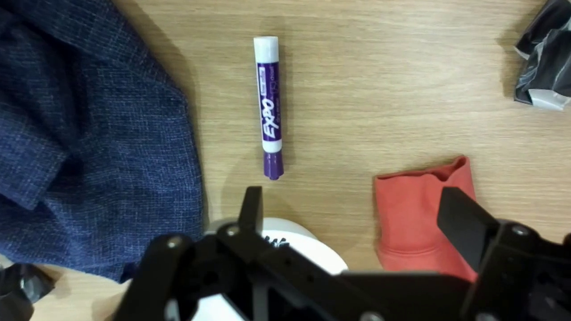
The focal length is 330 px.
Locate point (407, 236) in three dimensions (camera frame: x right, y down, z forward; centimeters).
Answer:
(11.4, 7.2, 31.4)

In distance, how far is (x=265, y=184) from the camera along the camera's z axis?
0.309 meters

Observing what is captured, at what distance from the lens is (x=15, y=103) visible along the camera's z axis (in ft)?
0.750

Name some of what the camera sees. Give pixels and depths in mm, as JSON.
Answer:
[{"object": "dark-blue woven cloth", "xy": [125, 133], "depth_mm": 279}, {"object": "crumpled black wrapper", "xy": [546, 64], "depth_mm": 251}, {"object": "coral-red cloth", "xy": [417, 213], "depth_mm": 308}, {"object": "purple-and-white cylindrical marker", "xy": [269, 107], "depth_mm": 260}]

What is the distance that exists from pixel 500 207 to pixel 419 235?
92 mm

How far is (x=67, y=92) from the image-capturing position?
0.250m

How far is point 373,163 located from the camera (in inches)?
11.93

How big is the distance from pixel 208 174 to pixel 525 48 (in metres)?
0.280

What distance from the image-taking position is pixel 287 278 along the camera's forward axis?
0.277 ft

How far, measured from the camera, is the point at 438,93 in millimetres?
277

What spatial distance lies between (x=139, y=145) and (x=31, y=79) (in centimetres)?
8.6

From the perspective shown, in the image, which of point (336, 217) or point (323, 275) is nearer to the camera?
point (323, 275)

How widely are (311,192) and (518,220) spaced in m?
0.216

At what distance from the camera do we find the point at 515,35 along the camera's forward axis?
259 mm

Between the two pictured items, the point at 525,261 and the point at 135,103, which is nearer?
the point at 525,261

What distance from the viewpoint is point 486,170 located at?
310 millimetres

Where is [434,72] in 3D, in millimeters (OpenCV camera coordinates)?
(121, -73, 270)

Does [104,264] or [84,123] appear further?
[104,264]
